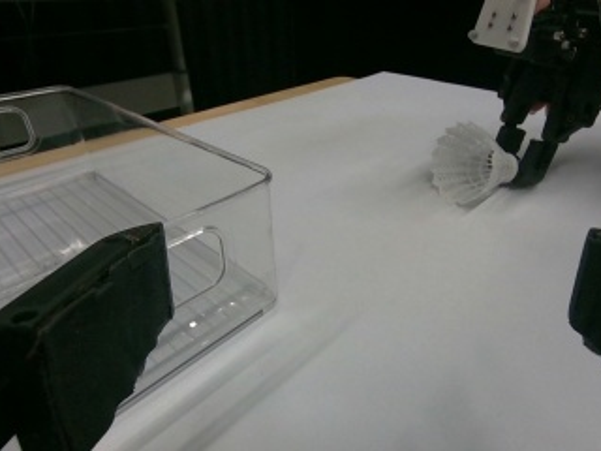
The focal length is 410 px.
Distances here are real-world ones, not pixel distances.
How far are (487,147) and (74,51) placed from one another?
165.0cm

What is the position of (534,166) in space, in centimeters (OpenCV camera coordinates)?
(19.1, -4.8, 31.8)

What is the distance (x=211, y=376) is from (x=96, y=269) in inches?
5.42

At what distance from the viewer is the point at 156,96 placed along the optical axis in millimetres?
1707

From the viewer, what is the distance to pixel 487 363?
18.8cm

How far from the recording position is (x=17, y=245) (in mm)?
290

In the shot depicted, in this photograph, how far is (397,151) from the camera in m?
0.416

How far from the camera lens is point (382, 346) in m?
0.200

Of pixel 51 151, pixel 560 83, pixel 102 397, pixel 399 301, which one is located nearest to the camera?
pixel 102 397

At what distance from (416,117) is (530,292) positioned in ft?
1.085

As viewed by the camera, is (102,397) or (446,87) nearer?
(102,397)

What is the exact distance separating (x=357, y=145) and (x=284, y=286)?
23.5 centimetres

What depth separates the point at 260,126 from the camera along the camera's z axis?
0.485 meters

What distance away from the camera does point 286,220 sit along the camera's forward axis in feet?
1.002

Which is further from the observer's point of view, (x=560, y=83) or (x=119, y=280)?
(x=560, y=83)

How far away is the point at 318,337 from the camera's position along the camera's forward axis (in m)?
0.208

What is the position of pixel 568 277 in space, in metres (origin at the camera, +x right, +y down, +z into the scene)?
(0.166, 0.032, 0.239)

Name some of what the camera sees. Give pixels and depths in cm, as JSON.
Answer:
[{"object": "shuttlecock", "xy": [466, 164], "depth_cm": 32.8}]
